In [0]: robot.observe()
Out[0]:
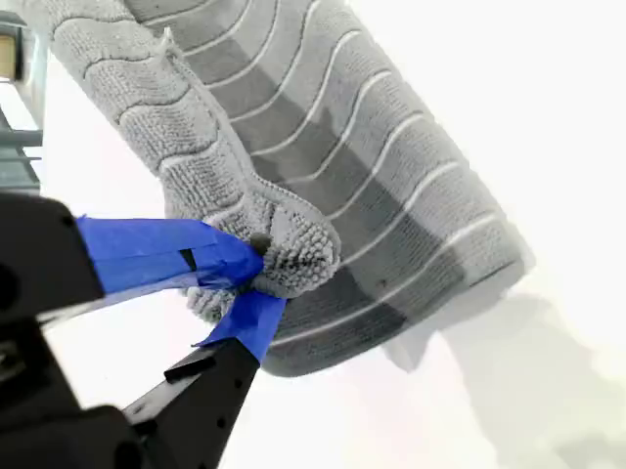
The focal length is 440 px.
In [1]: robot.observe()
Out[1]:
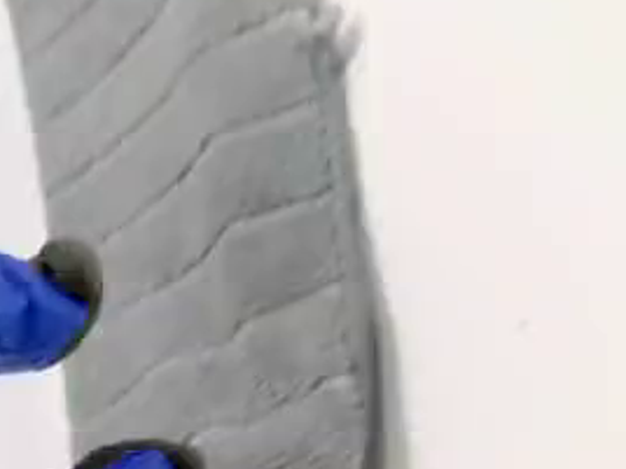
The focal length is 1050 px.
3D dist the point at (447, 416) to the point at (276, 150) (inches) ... 3.3
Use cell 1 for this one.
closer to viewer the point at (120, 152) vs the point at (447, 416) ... point at (447, 416)
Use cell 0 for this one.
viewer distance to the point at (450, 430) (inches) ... 8.4
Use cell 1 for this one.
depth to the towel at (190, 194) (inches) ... 11.4
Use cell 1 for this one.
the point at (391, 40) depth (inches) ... 10.1
